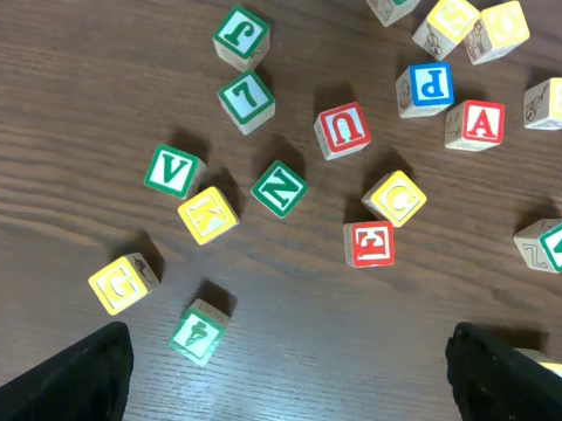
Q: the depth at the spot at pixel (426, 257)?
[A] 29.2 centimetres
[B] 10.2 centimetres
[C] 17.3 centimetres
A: A
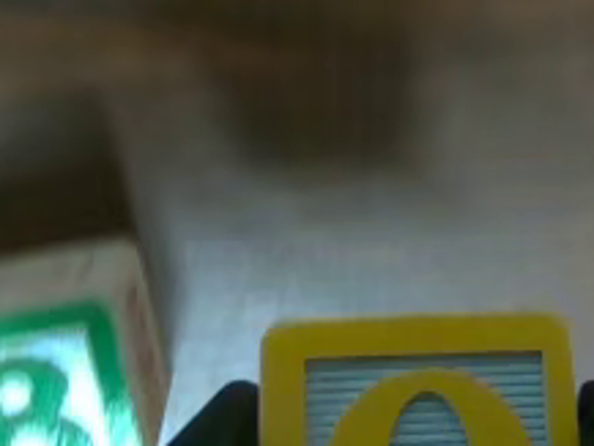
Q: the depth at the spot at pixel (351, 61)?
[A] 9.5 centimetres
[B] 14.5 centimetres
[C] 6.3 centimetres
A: B
